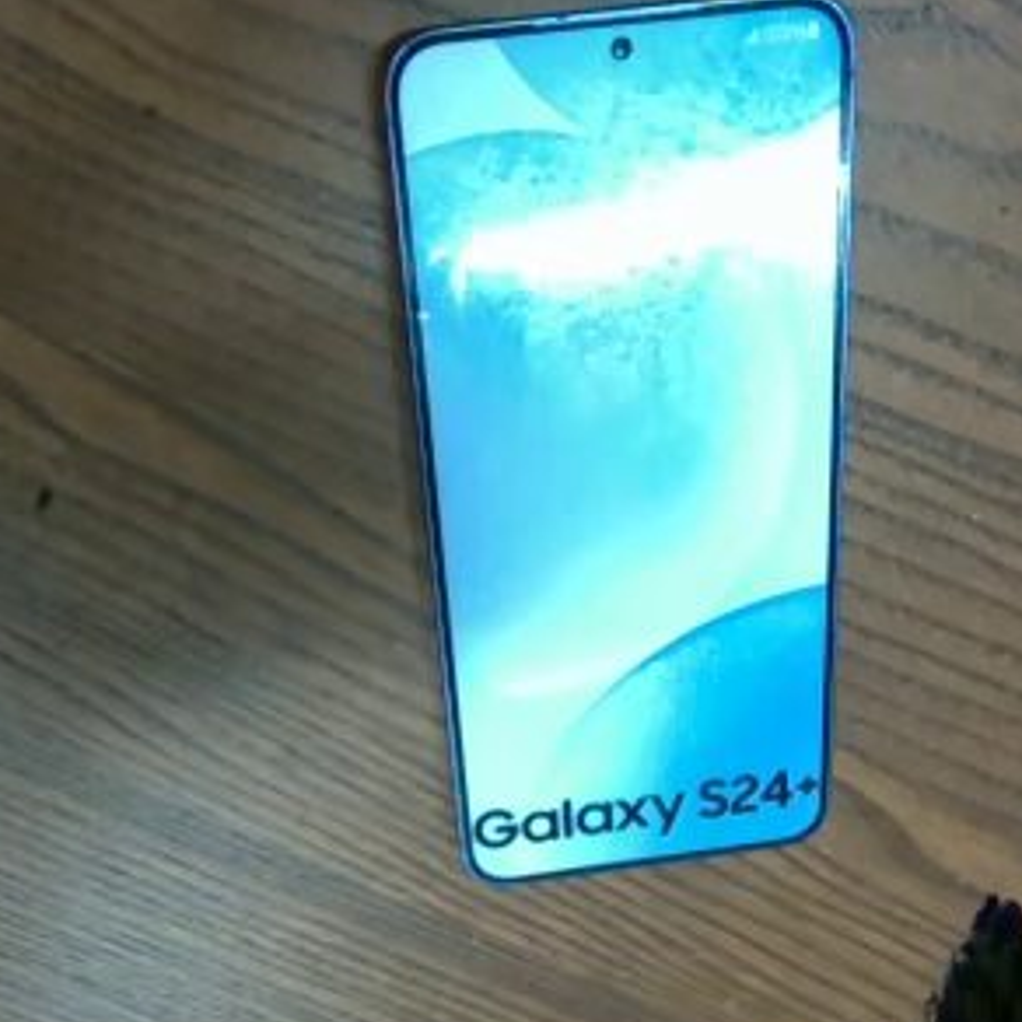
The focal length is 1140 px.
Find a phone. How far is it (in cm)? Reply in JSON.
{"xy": [621, 141], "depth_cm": 18.0}
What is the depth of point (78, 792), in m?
0.222
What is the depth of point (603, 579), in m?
0.208
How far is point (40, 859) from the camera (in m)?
0.226
